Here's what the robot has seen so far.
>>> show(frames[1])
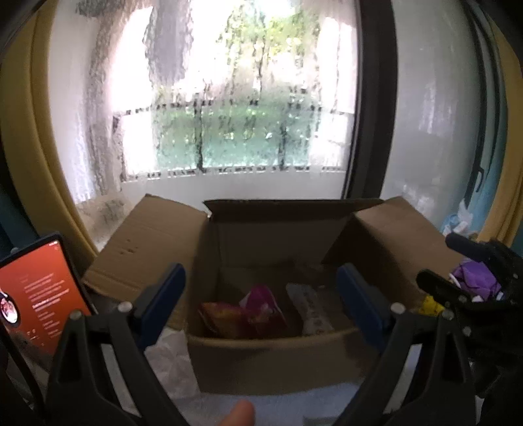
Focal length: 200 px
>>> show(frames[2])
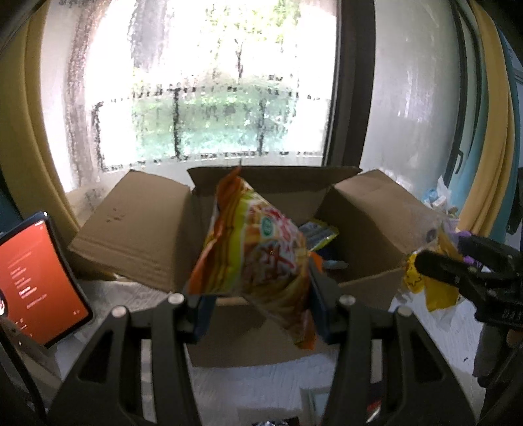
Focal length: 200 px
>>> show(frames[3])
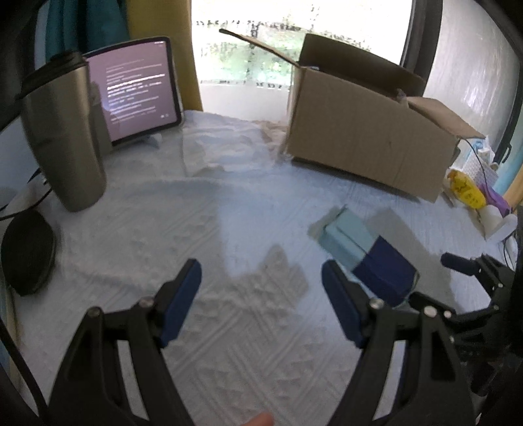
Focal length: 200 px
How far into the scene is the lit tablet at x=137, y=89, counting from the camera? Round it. It's roughly 22 cm from the lens.
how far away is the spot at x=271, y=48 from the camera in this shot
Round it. 18 cm, roughly.
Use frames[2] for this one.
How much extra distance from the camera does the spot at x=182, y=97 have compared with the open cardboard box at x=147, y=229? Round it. 9 cm behind.
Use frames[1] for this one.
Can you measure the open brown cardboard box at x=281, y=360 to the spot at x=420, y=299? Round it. Best guess: 18 cm.
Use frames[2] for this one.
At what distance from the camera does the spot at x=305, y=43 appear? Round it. It's 28 cm away.
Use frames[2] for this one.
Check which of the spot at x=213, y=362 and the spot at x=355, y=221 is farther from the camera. The more distant is the spot at x=355, y=221.
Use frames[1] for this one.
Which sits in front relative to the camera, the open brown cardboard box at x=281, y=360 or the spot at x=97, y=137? The open brown cardboard box at x=281, y=360 is in front.
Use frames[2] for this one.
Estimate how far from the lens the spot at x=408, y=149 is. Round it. Close to 47 cm.
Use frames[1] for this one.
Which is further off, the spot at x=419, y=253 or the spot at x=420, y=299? The spot at x=419, y=253 lies farther out.
